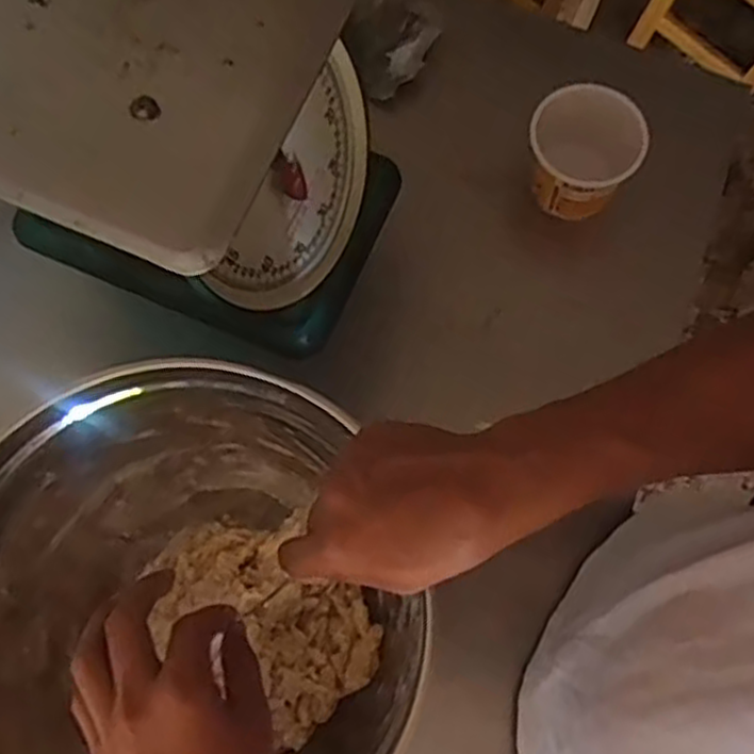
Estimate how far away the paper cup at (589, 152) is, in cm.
69.7
